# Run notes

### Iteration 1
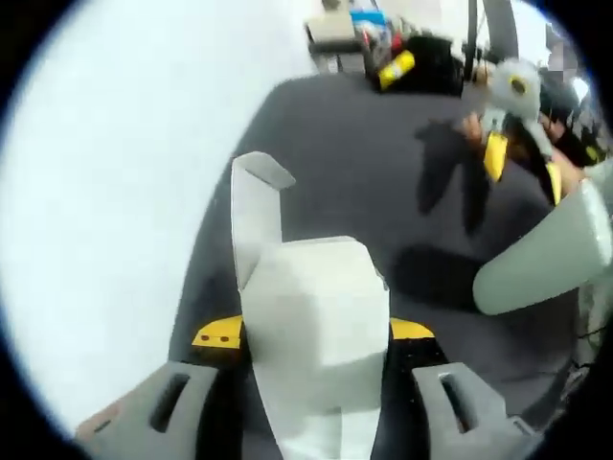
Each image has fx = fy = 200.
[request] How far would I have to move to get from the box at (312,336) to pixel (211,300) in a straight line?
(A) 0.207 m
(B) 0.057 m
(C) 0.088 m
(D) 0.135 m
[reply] (A) 0.207 m

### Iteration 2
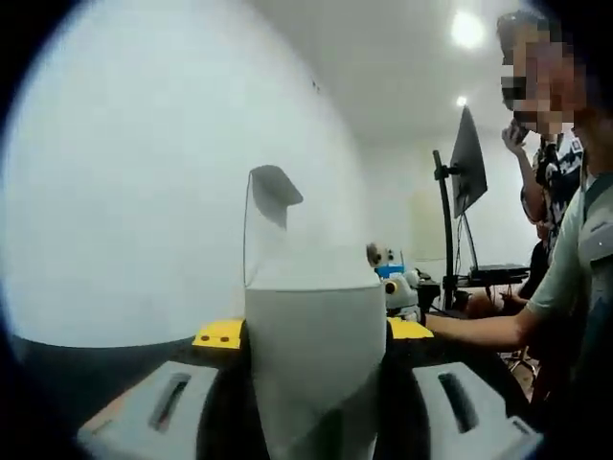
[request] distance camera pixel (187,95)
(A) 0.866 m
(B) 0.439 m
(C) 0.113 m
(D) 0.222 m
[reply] (B) 0.439 m

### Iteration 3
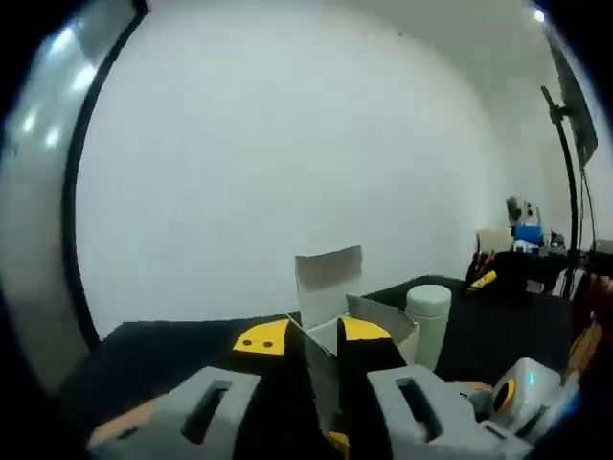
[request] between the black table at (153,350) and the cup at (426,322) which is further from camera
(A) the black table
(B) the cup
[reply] (A) the black table
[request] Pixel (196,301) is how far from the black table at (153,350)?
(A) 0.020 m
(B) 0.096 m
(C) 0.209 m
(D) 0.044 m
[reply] (C) 0.209 m

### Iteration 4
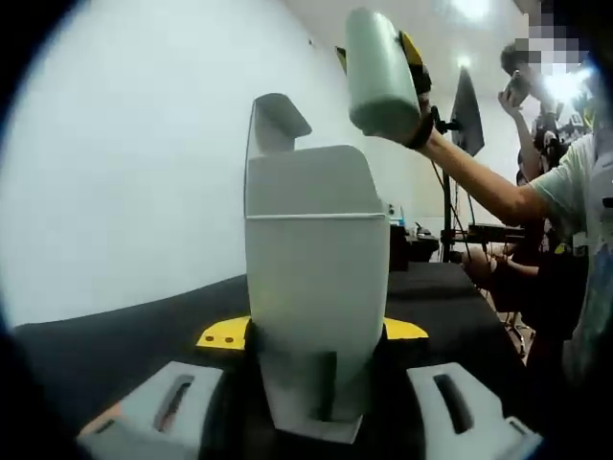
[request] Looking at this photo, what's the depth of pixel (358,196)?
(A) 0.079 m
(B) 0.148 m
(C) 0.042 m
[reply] (A) 0.079 m
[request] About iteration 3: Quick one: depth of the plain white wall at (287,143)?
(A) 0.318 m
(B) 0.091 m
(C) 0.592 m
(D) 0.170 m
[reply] (C) 0.592 m
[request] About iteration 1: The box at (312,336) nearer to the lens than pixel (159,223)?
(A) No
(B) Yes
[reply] (B) Yes

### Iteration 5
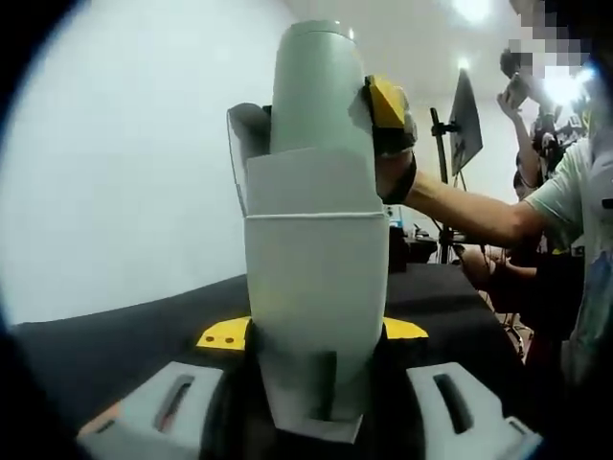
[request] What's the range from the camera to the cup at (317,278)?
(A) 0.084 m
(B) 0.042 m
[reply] (A) 0.084 m
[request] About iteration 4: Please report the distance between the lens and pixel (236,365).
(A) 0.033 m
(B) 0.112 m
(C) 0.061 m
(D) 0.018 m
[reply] (C) 0.061 m
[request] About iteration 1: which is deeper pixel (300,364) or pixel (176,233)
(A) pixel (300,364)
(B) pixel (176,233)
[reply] (B) pixel (176,233)

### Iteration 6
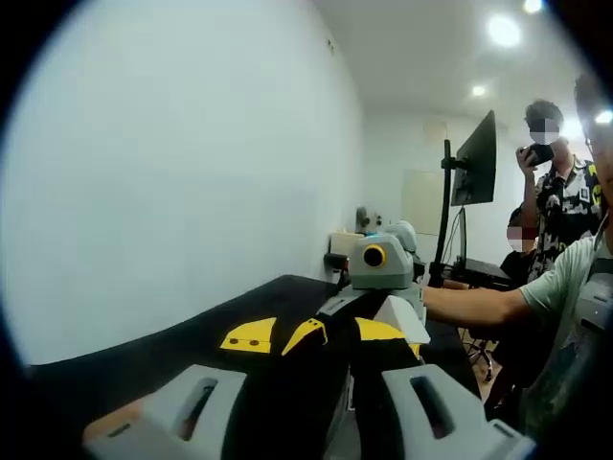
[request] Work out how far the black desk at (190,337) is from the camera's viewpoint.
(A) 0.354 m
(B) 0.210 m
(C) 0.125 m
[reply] (A) 0.354 m
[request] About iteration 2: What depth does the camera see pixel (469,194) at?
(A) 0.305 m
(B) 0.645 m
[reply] (B) 0.645 m
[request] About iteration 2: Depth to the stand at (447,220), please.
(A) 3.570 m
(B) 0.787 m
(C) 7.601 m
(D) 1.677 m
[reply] (B) 0.787 m
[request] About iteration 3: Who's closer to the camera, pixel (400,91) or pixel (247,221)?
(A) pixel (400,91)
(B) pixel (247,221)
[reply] (B) pixel (247,221)
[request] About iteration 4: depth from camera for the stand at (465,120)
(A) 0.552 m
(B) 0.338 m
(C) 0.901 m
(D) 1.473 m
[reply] (A) 0.552 m
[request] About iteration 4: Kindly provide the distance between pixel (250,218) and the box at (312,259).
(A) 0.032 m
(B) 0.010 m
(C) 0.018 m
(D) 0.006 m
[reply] (A) 0.032 m
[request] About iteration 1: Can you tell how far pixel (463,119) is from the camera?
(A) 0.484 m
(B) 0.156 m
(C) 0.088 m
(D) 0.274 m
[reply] (D) 0.274 m
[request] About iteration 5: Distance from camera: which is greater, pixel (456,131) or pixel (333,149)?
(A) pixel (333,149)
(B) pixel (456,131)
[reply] (B) pixel (456,131)
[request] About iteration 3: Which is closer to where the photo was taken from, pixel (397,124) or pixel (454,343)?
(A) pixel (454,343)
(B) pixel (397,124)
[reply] (A) pixel (454,343)
